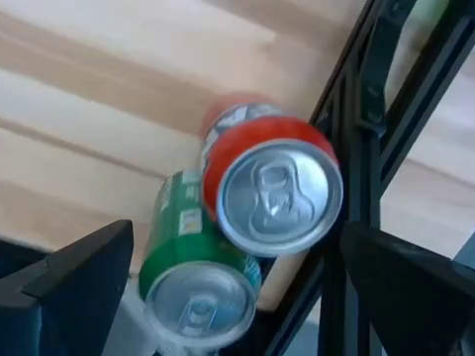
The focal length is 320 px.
How far forward is the green soda can, measured from the fingertips along where the gripper points?
[A] 0.012 m [B] 0.020 m [C] 0.034 m
-> [C] 0.034 m
Operator check: the green soda can left or right of TCP?
[A] left [B] right
-> [A] left
Say the depth of the black frame rail.
[A] 0.091 m [B] 0.188 m
-> [B] 0.188 m
hmm, the black frame rail... left of my hand or right?
[A] right [B] left
-> [A] right
How far above or below the gripper's pointing line is the green soda can in the wrist camera image?
[A] 0.043 m up [B] 0.043 m down
-> [B] 0.043 m down
To aim the TCP right at the black frame rail, is that up or down in the image?
[A] down [B] up
-> [B] up
